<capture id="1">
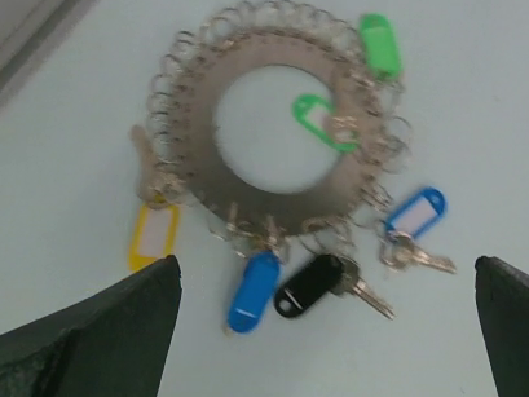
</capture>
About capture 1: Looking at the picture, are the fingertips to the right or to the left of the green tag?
left
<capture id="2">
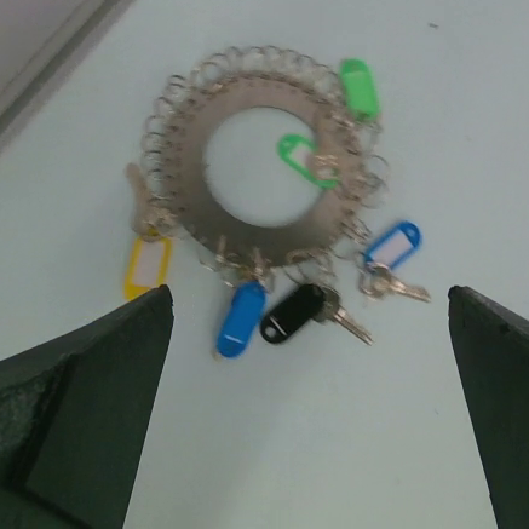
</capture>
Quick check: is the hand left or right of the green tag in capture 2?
left
